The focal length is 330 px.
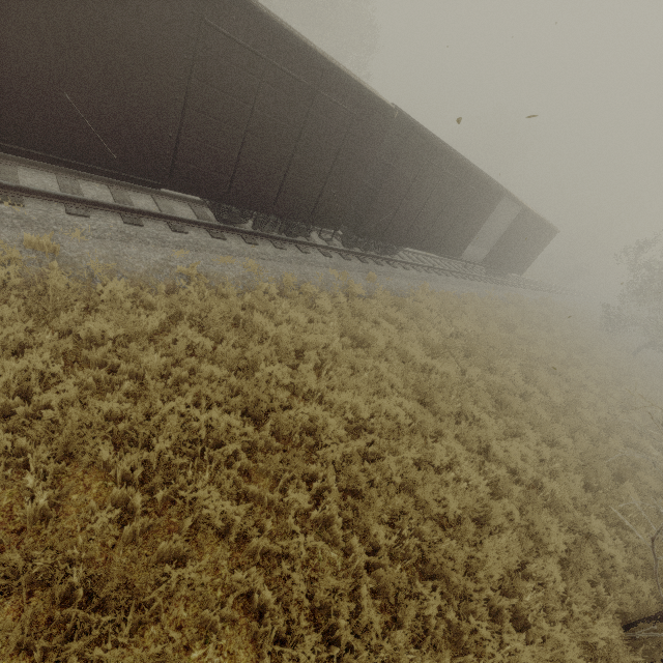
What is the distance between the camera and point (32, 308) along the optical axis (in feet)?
17.3

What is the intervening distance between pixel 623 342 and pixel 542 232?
19.1 metres

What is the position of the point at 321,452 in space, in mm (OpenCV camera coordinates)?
(-157, 1920, 5273)

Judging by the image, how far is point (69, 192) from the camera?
7.45 meters

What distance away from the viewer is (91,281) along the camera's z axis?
6.23 meters

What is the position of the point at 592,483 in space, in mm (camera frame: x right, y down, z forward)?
(6852, 3992, 8719)

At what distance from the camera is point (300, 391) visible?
6.68 meters

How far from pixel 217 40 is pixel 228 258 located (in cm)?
429

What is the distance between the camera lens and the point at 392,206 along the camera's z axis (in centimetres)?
1164

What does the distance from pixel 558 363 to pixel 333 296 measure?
12.1m

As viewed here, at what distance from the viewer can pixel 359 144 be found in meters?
9.21

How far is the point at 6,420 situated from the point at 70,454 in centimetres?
83

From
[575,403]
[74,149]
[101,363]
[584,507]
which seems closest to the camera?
[101,363]

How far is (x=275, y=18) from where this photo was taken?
21.1ft

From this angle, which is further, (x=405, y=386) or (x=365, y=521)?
(x=405, y=386)

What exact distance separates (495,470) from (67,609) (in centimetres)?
702

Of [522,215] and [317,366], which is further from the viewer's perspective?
[522,215]

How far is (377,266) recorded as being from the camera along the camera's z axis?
1387 centimetres

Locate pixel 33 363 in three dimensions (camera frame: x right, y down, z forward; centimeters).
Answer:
(-375, 40, 418)

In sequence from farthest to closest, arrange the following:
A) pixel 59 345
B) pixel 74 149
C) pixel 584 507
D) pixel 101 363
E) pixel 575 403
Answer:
1. pixel 575 403
2. pixel 584 507
3. pixel 74 149
4. pixel 101 363
5. pixel 59 345

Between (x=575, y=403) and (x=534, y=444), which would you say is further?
(x=575, y=403)

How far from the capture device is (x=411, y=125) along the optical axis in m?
9.87

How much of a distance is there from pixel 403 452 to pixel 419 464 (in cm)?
53
